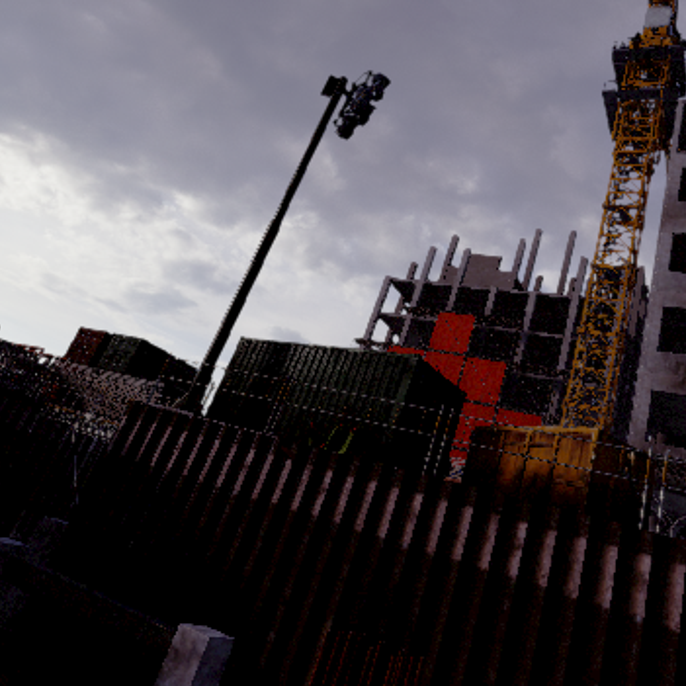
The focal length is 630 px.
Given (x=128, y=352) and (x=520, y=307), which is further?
(x=520, y=307)

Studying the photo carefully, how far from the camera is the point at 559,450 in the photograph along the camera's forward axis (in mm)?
12296

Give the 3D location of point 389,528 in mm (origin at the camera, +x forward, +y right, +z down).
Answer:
(12022, 957, 3295)

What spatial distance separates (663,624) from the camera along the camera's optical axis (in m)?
9.38

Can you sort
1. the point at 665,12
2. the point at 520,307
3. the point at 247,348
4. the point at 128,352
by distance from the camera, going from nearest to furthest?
the point at 247,348, the point at 128,352, the point at 665,12, the point at 520,307

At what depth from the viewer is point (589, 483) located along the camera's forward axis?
11.3 metres

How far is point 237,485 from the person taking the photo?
14018 millimetres

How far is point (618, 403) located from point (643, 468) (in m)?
49.0

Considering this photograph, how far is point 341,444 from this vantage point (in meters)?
14.6

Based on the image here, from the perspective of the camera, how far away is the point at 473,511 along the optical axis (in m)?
11.3

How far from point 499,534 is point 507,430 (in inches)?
125

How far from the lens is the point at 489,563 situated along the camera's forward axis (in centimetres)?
1087

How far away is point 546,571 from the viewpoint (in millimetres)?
10369

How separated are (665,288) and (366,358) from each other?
18473 millimetres

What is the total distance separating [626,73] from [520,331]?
79.2ft

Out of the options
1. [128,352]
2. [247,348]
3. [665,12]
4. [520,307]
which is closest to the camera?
[247,348]

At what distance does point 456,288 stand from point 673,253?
3150 centimetres

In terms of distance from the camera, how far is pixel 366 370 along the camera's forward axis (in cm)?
1509

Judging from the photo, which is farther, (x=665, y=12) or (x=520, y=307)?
(x=520, y=307)

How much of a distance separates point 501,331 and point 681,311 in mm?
29937

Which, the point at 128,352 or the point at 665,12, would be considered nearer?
the point at 128,352

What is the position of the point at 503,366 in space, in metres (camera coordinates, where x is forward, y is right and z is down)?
(53.15, 13.97, 1.92)

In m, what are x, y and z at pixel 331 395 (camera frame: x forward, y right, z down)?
(15.42, -0.16, 1.17)
